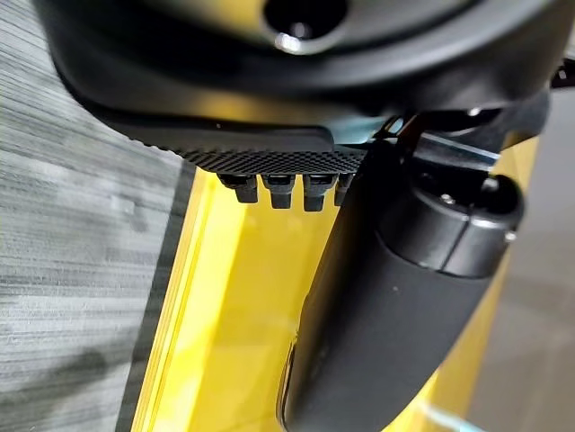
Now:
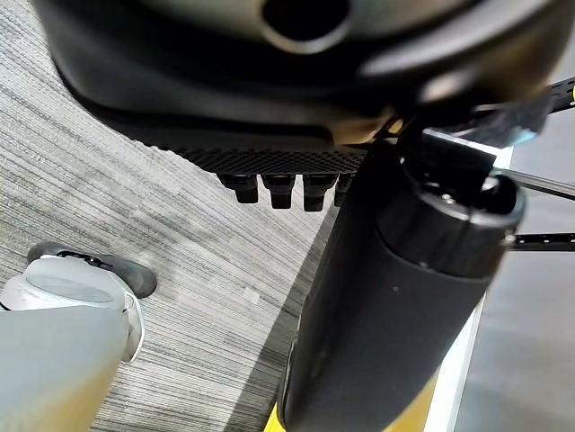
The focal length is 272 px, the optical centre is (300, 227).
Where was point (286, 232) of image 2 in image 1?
hidden
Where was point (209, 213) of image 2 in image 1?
[26, 112]
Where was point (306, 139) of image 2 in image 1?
on the gripper
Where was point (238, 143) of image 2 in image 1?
on the gripper
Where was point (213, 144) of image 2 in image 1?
on the gripper
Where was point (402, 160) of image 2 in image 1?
on the gripper
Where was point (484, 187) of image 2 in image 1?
on the gripper
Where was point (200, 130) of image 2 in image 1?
on the gripper
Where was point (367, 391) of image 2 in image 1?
on the gripper
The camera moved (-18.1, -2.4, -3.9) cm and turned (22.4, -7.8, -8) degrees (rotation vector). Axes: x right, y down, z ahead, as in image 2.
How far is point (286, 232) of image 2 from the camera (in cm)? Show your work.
Same point in image 1: hidden, so can't triangulate
Depth ≈ 73.9 cm
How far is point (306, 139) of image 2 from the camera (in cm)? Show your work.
Same point in image 1: it moves with the camera, so can't triangulate
Depth ≈ 6.4 cm
